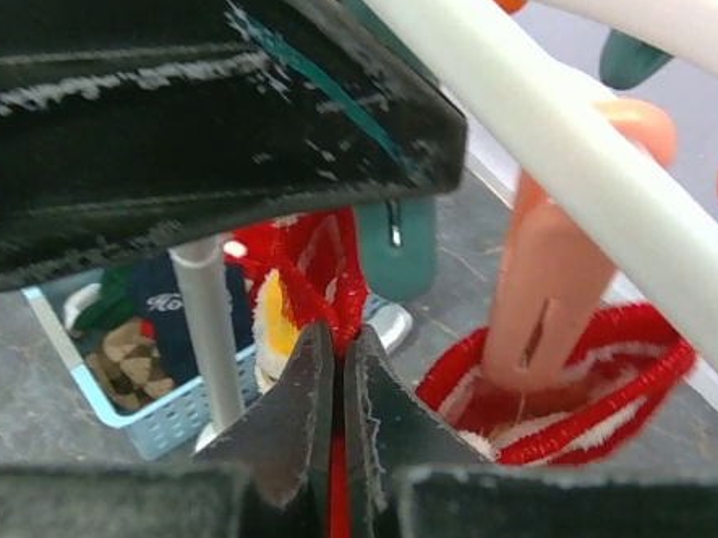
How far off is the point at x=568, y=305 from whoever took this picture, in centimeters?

about 11.5 cm

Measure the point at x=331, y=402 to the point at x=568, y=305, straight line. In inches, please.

about 1.7 in

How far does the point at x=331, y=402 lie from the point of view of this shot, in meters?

about 0.103 m

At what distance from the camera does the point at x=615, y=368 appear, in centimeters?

about 13.3 cm

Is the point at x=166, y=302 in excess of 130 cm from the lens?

no

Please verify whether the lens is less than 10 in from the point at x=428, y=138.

yes

